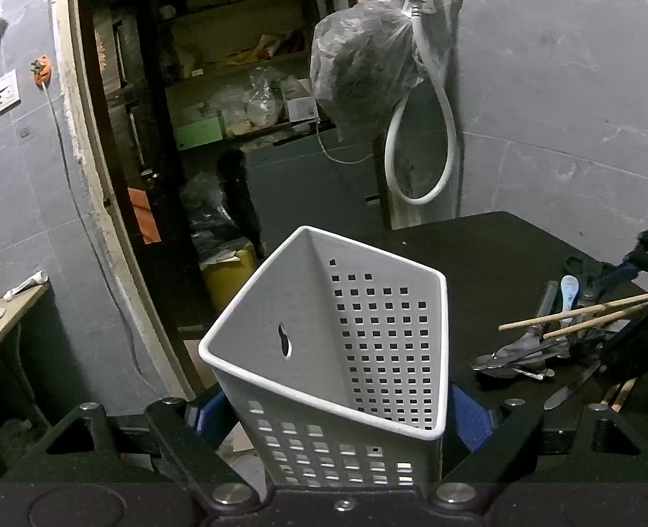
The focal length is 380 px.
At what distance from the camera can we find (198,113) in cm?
194.2

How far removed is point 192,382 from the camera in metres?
1.14

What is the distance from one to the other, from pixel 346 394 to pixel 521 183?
566mm

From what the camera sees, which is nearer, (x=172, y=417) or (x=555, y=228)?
(x=172, y=417)

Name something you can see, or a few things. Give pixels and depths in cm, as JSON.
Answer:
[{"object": "basket", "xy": [329, 348], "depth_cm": 22.3}]

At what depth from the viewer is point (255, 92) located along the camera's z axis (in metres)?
1.95

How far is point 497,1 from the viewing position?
0.51 metres

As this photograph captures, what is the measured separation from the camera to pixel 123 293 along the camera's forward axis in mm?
895

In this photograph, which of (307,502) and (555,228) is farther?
(555,228)

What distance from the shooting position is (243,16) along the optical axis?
175.5cm

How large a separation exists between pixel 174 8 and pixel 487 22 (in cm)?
187.1

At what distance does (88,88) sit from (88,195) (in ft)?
0.90

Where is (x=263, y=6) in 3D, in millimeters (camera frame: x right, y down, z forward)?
(-354, -1422, 1744)

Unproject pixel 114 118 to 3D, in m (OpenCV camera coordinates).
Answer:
(-0.927, -0.654, 1.420)

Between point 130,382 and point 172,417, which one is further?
point 130,382

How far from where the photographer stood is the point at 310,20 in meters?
1.72

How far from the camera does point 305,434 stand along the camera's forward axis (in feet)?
0.40

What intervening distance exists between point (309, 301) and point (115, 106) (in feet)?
5.48
